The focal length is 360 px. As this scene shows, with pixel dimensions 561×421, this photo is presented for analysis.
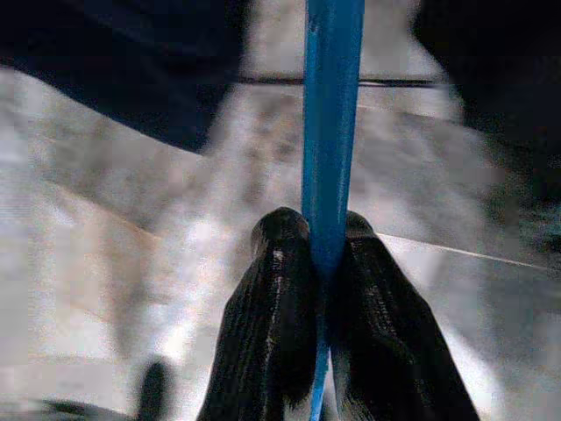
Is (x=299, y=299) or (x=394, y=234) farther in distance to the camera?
(x=394, y=234)

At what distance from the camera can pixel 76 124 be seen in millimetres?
897

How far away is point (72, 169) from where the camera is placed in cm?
86.5

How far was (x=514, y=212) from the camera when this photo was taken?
807 mm

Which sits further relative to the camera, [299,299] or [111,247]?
[111,247]

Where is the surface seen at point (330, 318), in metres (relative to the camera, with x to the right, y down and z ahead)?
(0.010, 0.024, 0.076)

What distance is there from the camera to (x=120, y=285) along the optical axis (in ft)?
2.565

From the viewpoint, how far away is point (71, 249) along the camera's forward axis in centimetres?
82.3

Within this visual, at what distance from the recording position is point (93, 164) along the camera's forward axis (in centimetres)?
86.5

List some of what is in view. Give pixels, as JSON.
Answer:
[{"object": "blue hanger", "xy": [332, 132]}]

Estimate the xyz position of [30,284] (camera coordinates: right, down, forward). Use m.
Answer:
(-0.580, 0.182, 0.817)

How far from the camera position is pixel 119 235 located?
0.815 metres

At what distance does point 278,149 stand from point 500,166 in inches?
20.65

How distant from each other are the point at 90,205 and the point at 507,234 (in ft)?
3.147

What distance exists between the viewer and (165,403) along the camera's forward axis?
67.9cm

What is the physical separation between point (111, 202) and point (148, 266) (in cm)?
18.6

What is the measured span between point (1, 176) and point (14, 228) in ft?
0.466
